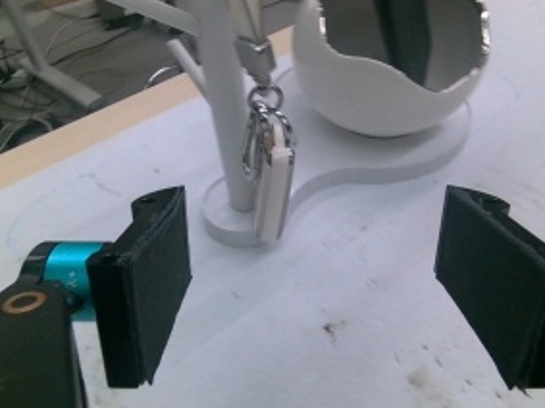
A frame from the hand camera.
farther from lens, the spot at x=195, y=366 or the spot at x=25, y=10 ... The spot at x=25, y=10
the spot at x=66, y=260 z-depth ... 81mm
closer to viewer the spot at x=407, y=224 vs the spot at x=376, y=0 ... The spot at x=376, y=0
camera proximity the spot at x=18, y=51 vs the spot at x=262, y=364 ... The spot at x=262, y=364
